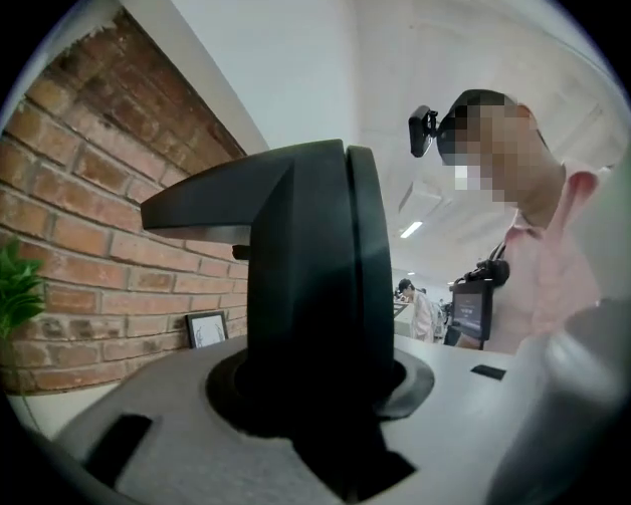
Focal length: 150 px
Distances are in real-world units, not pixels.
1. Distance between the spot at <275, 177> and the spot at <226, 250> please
19.3 in.
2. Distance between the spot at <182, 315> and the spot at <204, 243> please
8.7 in.
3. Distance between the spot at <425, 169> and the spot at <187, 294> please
121.9 in.
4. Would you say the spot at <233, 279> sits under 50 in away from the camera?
Yes.
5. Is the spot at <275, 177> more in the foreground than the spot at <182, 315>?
Yes.
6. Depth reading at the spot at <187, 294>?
13.7 in.
